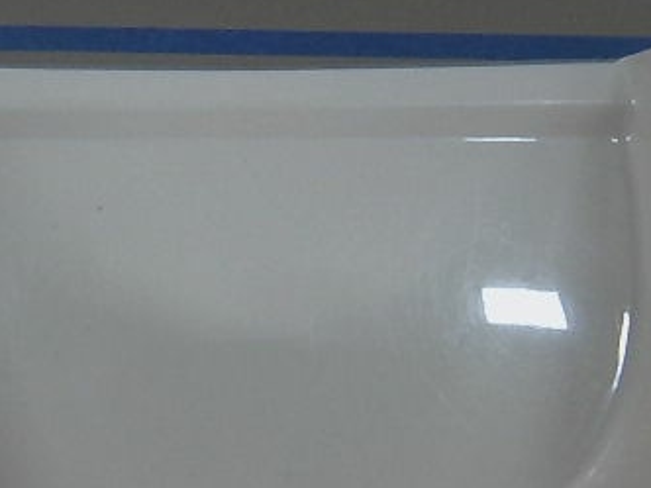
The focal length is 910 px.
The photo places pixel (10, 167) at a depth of 10 inches.
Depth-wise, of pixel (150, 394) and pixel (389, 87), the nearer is pixel (150, 394).
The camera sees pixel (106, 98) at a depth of 10 inches.
